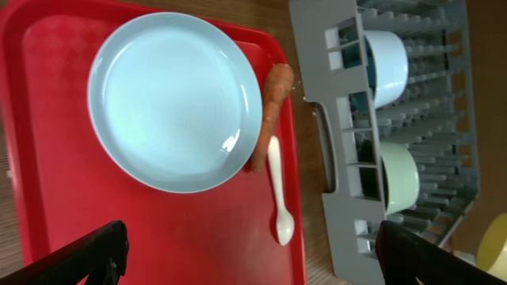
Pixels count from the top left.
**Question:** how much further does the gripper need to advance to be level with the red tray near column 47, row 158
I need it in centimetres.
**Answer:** The red tray near column 47, row 158 lies ahead of the gripper tips, along the gripper axis, by 11.3 cm.

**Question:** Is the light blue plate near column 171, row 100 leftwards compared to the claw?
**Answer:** Yes

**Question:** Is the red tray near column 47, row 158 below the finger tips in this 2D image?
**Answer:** No.

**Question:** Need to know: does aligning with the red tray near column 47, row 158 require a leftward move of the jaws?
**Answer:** Yes

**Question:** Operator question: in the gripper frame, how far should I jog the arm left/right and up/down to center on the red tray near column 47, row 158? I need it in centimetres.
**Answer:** In the gripper frame, pointing the fingers straight at the red tray near column 47, row 158 calls for a shift of 17.1 cm to the left and 3.3 cm down.

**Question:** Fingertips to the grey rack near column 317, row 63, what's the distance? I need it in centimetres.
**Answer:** The straight-line distance between the gripper tips and the grey rack near column 317, row 63 is 33.2 cm.

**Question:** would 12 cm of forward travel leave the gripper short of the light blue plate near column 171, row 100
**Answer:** Yes

